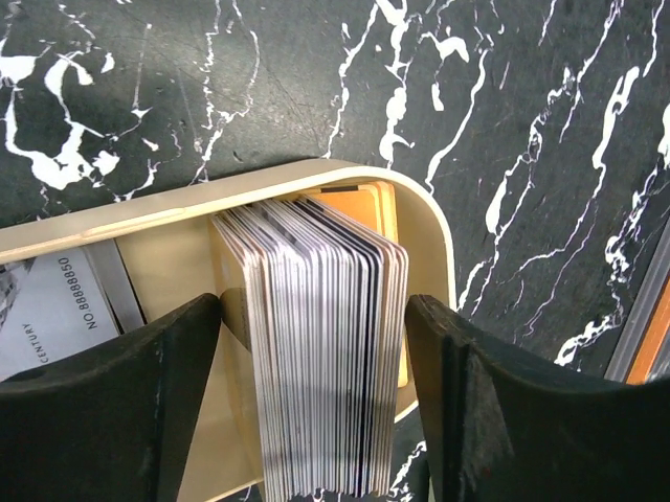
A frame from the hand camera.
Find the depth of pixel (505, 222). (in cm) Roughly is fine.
It's 21cm away.

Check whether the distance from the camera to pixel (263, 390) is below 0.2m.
Yes

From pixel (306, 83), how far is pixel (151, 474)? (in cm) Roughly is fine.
13cm

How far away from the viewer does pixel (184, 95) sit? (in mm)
About 137mm.

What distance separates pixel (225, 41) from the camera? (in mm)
Maybe 137mm.

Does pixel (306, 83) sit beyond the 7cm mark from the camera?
Yes

